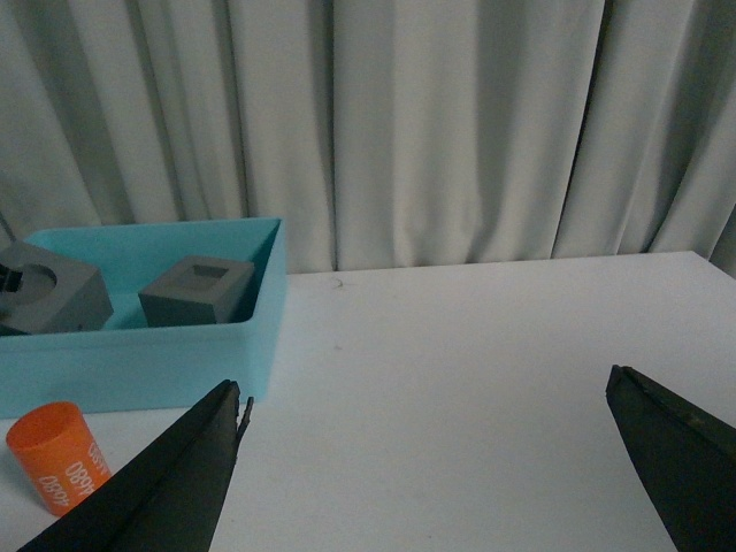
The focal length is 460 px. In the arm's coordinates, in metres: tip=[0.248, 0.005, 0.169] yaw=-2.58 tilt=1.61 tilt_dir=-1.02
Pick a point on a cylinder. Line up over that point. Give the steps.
Cylinder: at (55, 455)
Going straight down, the gripper lands: below the image
Gap right in the image ≈ -0.242 m
Gap up in the image ≈ 0.156 m
Image right, in the arm's axes = (cos(yaw), sin(yaw)) = (cos(-2.58), sin(-2.58)) = (-0.846, -0.533)
Image up, in the arm's axes = (-sin(yaw), cos(yaw)) = (0.533, -0.846)
Move = gap right × image right + gap up × image up = -0.242 × (-0.846, -0.533) + 0.156 × (0.533, -0.846) = (0.288, -0.003) m
Goal = tip + move = (0.248, 0.005) + (0.288, -0.003) = (0.536, 0.002) m
Length of the move = √(0.288² + (-0.003)²) = 0.288 m
Already lined up (within 0.02 m)? 0.288 ≥ 0.02, so no
